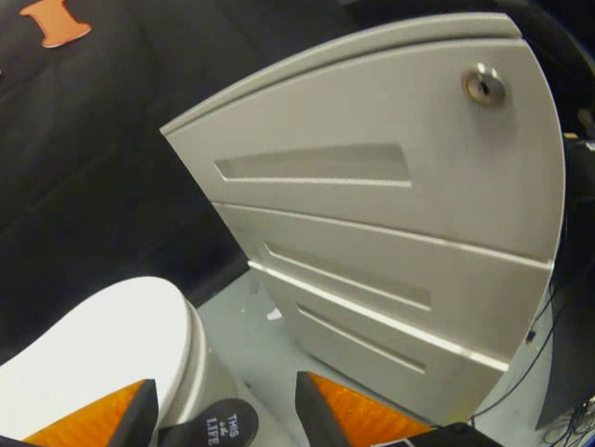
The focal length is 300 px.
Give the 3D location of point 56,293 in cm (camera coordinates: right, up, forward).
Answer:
(-90.1, -28.9, 84.2)

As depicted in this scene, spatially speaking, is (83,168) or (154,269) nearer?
(83,168)

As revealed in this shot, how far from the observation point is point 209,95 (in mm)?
1028

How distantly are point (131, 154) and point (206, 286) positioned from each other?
2.429 ft

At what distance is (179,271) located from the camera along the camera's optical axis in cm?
119.8

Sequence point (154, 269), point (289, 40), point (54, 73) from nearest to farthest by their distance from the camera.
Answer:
point (54, 73) → point (289, 40) → point (154, 269)

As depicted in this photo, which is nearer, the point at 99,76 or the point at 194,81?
the point at 99,76

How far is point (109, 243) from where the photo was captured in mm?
952

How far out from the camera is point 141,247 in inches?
41.13

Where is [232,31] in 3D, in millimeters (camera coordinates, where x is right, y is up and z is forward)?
(-187, 902, 953)

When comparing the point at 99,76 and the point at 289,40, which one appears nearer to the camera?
the point at 99,76

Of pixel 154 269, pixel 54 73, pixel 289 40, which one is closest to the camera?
pixel 54 73

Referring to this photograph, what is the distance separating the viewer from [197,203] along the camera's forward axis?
3.772 feet

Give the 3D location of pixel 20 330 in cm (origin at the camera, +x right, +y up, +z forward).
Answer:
(-109.4, -47.9, 74.4)

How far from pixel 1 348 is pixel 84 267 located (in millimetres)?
634

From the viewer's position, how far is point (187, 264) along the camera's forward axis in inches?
47.63

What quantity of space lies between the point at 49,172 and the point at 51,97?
0.311 metres

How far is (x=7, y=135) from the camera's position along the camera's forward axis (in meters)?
0.590

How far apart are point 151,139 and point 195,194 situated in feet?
0.999

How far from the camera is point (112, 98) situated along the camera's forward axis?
0.810 meters

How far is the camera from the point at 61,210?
0.799 metres

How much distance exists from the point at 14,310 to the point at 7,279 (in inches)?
6.43

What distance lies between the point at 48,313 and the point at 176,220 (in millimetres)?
704
